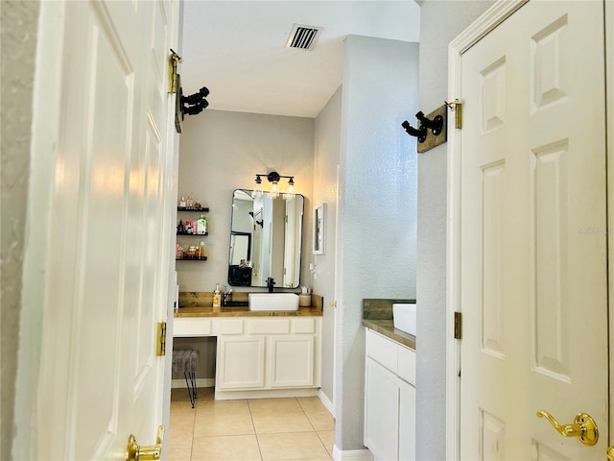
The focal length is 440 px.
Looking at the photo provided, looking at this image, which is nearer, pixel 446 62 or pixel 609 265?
pixel 609 265

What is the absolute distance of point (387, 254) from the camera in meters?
3.05

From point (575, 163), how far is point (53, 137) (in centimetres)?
116

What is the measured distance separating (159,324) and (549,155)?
3.77 ft

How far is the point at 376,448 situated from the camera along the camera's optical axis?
2619 millimetres

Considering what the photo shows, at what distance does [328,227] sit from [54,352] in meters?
3.79

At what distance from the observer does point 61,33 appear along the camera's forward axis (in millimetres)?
333

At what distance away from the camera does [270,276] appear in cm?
471

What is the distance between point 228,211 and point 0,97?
4.47 meters

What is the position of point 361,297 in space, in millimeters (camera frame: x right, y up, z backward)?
(366, -450, -2984)

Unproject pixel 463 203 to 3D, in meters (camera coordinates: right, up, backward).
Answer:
(0.56, 0.10, -1.58)

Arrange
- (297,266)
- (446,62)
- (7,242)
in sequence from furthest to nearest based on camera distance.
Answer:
(297,266), (446,62), (7,242)

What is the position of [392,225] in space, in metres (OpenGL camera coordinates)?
(0.59, 0.04, -3.06)

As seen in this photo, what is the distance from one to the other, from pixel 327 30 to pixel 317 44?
0.22 meters

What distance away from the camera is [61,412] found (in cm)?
38

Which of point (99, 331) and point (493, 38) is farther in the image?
point (493, 38)

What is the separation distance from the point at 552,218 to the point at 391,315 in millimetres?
1923

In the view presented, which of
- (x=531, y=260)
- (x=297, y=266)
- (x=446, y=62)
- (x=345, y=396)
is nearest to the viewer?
(x=531, y=260)

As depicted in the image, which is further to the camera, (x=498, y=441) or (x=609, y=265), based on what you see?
(x=498, y=441)

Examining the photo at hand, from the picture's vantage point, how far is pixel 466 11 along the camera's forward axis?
163 centimetres

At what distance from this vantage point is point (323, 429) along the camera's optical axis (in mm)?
3449

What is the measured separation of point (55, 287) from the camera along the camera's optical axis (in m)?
0.34

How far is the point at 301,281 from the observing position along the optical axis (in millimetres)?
4793
